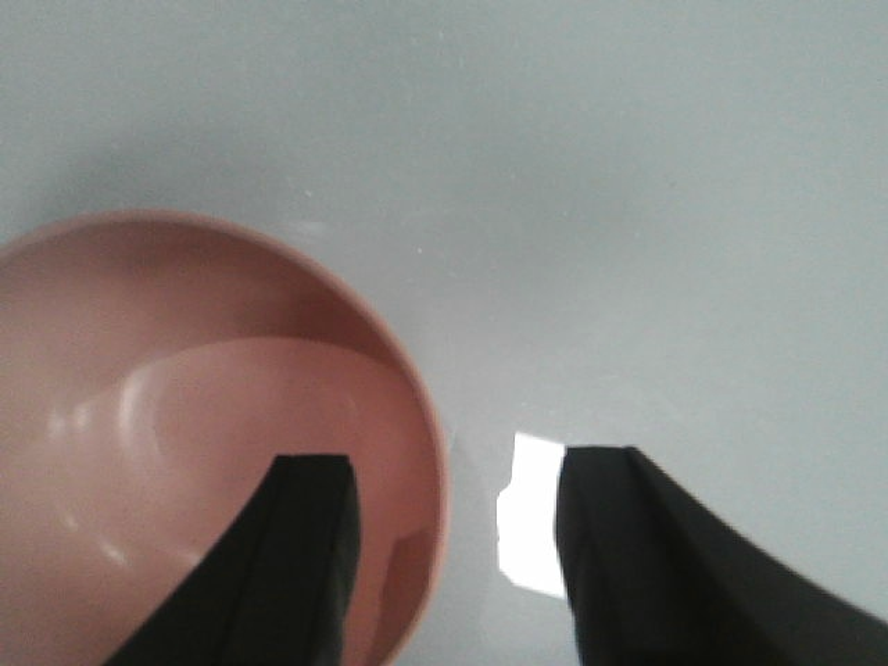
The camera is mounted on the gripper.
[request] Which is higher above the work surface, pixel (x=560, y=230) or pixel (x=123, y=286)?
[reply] pixel (x=123, y=286)
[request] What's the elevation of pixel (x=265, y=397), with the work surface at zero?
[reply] 0.6 inches
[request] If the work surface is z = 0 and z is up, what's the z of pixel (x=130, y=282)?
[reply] 1.5 inches
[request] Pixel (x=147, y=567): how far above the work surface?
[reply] 0.7 inches
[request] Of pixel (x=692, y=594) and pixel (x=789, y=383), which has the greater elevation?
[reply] pixel (x=692, y=594)
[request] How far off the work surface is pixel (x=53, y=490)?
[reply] 0.8 inches
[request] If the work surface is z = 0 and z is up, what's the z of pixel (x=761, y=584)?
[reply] 5.6 inches
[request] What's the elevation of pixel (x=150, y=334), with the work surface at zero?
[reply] 0.9 inches
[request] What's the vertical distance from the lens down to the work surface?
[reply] 8.3 inches
